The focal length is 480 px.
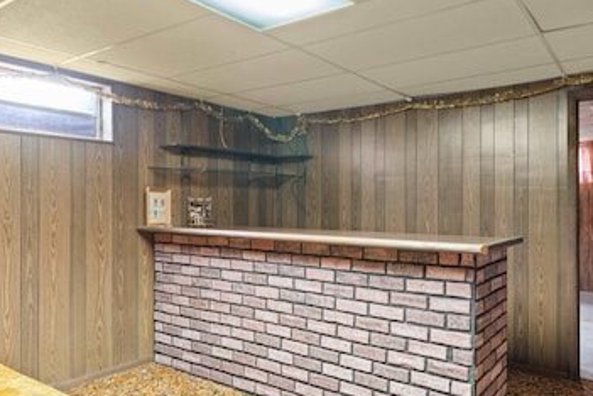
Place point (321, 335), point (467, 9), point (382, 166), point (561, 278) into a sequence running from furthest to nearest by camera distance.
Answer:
point (382, 166) > point (561, 278) > point (321, 335) > point (467, 9)

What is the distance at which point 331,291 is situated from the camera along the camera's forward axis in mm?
2819

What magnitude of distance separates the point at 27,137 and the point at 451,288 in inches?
110

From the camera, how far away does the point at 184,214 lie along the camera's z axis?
417cm

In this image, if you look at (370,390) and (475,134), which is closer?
(370,390)

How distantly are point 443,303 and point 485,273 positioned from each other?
27 centimetres

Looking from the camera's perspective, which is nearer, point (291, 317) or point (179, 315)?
point (291, 317)

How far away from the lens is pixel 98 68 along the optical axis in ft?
10.9

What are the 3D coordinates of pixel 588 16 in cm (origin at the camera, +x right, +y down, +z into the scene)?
(144, -89, 227)

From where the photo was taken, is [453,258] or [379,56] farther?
[379,56]

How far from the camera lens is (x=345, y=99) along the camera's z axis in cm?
413

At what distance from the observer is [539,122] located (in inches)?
137

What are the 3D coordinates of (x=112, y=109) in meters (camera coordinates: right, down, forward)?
(-1.35, -0.65, 3.68)

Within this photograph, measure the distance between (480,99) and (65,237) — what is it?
3245 mm

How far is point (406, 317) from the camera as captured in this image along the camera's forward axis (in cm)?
248

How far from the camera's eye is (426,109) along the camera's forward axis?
405cm

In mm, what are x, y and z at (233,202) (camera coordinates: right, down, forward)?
(-576, 45, 4609)

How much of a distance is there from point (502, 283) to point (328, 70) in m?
1.77

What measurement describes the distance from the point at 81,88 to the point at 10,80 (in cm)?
44

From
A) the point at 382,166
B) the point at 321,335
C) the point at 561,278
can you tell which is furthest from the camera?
the point at 382,166

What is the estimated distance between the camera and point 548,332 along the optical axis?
3.46m

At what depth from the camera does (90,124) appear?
365cm

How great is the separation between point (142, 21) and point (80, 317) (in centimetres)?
215
